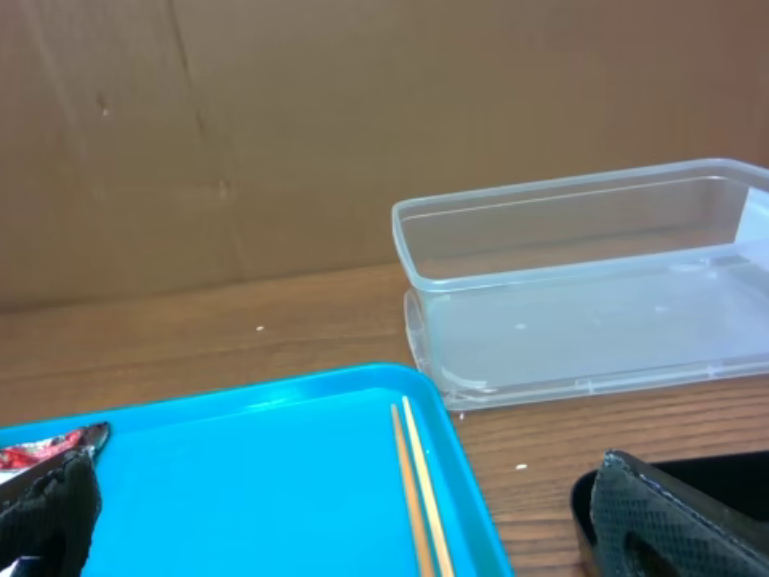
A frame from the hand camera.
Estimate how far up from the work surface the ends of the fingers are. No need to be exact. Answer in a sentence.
I'd estimate 0.18 meters.

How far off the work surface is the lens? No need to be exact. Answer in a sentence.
The camera is at 0.26 meters.

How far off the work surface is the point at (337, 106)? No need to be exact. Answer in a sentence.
Its height is 0.19 meters.

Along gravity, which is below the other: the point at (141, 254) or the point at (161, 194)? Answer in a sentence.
The point at (141, 254) is lower.

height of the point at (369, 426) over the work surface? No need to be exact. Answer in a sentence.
It's 0.00 meters up.

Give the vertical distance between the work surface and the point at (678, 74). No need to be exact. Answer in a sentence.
It's 0.17 meters up.

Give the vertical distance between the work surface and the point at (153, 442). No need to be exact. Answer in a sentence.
It's 0.00 meters up.

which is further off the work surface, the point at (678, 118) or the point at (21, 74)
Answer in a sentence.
It's the point at (21, 74).

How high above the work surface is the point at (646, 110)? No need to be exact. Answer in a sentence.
It's 0.14 meters up.

